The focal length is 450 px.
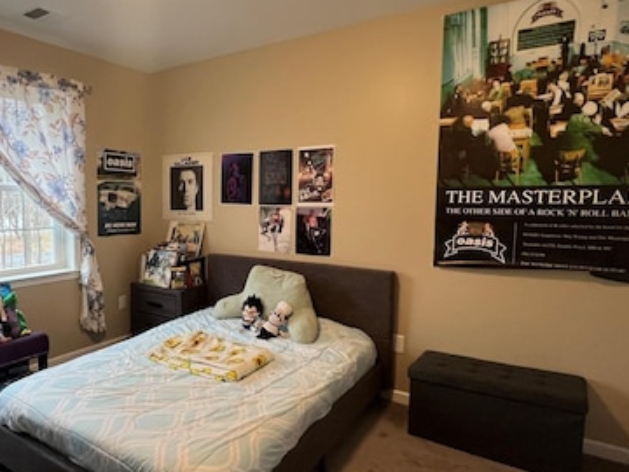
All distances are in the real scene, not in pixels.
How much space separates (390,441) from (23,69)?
3332 millimetres

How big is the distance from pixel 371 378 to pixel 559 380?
3.02 feet

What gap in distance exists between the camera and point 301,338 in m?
2.75

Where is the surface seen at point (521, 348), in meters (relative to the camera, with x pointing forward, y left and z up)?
(2.80, -1.09, -0.63)

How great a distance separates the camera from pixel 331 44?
3.16m

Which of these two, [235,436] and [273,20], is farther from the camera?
[273,20]

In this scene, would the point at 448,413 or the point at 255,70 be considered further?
the point at 255,70

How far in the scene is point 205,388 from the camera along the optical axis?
2.00m

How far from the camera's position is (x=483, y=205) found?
111 inches

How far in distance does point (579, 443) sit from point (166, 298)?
8.68ft

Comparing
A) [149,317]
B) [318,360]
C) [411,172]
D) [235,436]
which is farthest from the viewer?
[149,317]

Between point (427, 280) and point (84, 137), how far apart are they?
2.65 m

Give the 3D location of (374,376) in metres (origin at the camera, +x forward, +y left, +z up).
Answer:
(2.87, -0.32, -0.86)

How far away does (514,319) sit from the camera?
280 cm

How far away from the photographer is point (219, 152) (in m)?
3.60

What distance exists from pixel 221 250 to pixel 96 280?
3.38 ft

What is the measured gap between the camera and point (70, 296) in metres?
3.18

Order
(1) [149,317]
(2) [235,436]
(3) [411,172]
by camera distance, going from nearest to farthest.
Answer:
(2) [235,436], (3) [411,172], (1) [149,317]

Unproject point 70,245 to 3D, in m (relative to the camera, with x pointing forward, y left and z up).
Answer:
(3.25, 1.96, -0.08)

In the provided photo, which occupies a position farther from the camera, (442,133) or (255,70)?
(255,70)

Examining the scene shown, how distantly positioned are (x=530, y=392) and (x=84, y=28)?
3.37 metres

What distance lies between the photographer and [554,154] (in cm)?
266

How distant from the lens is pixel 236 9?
273 cm
